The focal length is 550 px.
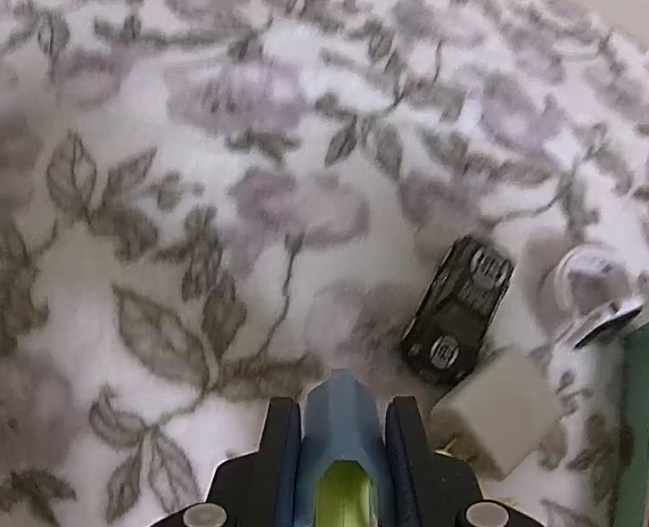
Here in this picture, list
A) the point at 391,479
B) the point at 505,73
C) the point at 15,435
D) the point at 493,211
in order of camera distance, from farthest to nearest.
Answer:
the point at 505,73
the point at 493,211
the point at 15,435
the point at 391,479

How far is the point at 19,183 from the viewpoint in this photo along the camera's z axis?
232 mm

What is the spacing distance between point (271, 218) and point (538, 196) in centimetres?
15.3

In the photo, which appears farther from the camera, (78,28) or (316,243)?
(78,28)

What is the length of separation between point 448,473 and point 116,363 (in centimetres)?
16.0

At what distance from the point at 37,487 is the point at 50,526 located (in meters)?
0.016

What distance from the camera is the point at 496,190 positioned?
28.9cm

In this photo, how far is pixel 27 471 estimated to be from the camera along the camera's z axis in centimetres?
18.1

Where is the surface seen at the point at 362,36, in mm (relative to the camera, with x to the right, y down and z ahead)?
(23, -143, 323)

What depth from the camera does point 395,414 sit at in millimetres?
110

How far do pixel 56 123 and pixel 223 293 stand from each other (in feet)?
0.420

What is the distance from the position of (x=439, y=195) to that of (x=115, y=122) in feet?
0.560

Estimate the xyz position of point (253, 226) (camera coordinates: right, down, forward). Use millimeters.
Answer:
(-32, -17, 249)

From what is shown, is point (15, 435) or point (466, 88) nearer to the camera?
point (15, 435)

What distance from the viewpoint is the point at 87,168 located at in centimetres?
24.3

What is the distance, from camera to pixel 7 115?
24.7 cm

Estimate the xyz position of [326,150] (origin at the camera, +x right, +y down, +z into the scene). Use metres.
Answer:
(0.001, -0.058, 0.277)

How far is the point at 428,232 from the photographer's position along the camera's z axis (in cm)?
26.8

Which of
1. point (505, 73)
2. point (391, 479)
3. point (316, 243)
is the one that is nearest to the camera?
point (391, 479)

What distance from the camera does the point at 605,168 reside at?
319mm

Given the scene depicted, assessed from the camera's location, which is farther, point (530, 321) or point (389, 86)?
point (389, 86)

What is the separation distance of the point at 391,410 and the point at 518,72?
1.001 ft

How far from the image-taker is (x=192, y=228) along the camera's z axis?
0.242 metres
